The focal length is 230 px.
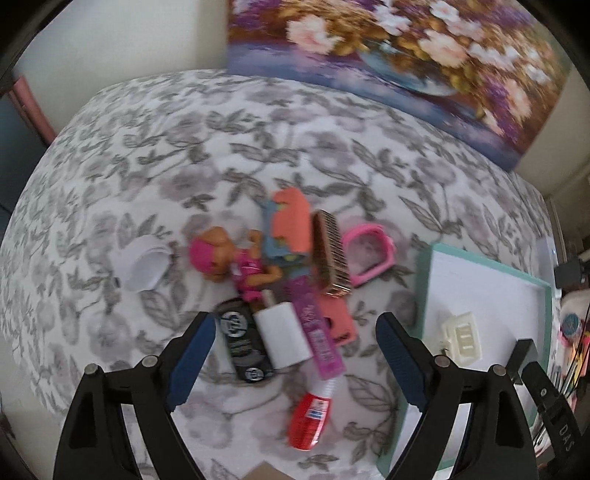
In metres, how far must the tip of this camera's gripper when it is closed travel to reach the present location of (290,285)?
0.041

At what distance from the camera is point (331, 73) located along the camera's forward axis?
284mm

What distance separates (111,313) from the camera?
0.176m

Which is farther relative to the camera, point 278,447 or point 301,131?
point 301,131

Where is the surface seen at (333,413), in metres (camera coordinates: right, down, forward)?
(0.034, 0.140, 0.161)

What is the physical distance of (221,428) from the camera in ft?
0.494

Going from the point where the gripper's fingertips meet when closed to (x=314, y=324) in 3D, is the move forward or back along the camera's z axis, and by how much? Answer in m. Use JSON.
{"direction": "forward", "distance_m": 0.028}

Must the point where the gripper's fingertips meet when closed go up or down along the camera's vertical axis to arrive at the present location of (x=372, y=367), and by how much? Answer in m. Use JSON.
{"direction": "down", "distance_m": 0.068}

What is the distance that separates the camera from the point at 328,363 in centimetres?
14.9

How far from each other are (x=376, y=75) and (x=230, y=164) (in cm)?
27.4

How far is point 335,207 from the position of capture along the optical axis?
0.225 metres

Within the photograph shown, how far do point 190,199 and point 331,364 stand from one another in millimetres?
211

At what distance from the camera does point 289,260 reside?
0.181 meters

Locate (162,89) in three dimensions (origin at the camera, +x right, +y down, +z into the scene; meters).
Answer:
(-0.266, -0.330, 0.308)

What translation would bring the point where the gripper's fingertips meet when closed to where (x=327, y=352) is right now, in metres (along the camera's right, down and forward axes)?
(0.024, 0.036, 0.021)

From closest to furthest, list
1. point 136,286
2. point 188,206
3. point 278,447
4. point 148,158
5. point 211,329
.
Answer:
point 211,329, point 278,447, point 136,286, point 188,206, point 148,158

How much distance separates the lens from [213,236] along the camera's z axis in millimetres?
171

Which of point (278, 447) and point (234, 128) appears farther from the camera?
point (234, 128)

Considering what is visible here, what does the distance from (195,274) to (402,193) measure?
0.785 ft

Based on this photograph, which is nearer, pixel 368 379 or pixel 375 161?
pixel 368 379

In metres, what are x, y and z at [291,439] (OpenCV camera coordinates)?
(-0.002, 0.149, 0.138)

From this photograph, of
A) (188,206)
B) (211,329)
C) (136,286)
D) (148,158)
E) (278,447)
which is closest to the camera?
(211,329)

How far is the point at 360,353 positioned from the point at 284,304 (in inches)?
3.47

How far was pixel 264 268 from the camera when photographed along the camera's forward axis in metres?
0.181

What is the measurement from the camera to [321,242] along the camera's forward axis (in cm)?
18.4

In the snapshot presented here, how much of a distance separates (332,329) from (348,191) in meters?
0.144

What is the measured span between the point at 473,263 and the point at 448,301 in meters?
0.053
